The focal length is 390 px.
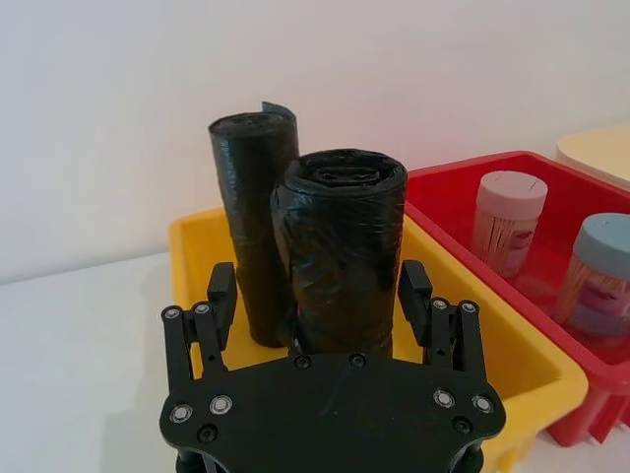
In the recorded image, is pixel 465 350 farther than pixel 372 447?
Yes

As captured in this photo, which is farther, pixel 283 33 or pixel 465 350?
pixel 283 33

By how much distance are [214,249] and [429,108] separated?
279 millimetres

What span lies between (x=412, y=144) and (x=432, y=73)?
7.6cm

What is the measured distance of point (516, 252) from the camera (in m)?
0.34

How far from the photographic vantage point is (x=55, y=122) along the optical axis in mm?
302

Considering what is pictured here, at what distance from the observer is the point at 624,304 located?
0.26 metres

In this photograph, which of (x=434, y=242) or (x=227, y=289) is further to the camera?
(x=434, y=242)

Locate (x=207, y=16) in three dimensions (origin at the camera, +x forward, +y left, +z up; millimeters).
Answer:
(309, 86, 178)

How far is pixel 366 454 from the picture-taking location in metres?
0.10

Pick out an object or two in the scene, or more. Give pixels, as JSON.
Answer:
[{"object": "yellow bin", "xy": [192, 236]}]

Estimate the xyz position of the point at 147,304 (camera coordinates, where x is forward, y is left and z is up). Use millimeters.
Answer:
(341, 147, -58)

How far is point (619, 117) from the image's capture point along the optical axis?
1.758 feet

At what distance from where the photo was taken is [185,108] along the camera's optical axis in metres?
0.33

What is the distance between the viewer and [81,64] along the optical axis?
290 millimetres

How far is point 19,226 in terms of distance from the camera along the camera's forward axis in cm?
33.6

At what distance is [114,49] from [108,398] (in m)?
0.26

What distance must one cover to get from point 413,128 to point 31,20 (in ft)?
1.15
